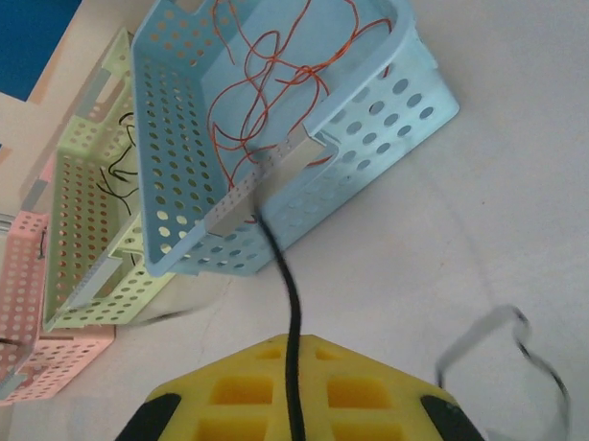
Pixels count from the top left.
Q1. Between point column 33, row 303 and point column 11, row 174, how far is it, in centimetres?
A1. About 26.7 centimetres

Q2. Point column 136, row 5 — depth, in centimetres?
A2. About 44.0 centimetres

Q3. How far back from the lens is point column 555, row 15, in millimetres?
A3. About 188 millimetres

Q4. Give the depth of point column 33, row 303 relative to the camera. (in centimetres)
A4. About 57.6 centimetres

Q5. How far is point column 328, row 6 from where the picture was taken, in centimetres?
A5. About 30.8 centimetres

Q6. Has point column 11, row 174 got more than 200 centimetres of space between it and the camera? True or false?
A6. False

